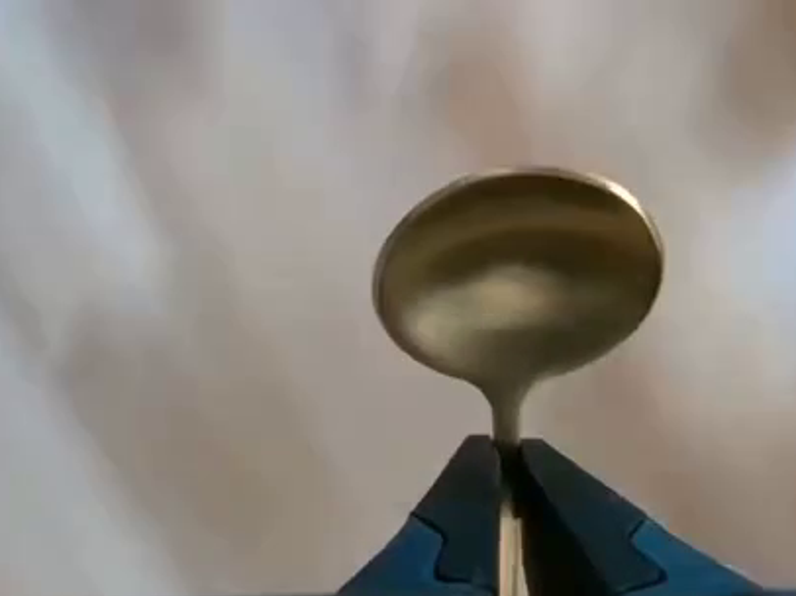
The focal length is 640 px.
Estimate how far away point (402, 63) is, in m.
0.18
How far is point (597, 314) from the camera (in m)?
0.10
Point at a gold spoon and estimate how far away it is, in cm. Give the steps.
Position in the image: (520, 265)
Opposite edges: (418, 206), (595, 358)
Size in the image = sqrt((595 - 418)^2 + (358 - 206)^2) = 233 px
Actual size: about 3.5 cm
Distance = focal length * actual size / size in the image = 640 * 3.5 / 233 = 9.6 cm
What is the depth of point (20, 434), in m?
0.16
